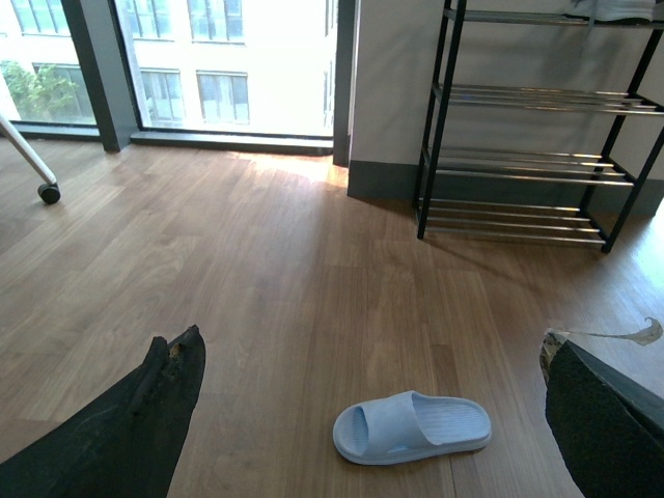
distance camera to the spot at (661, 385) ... 706 millimetres
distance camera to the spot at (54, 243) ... 1011 millimetres
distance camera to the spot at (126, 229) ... 1079 millimetres
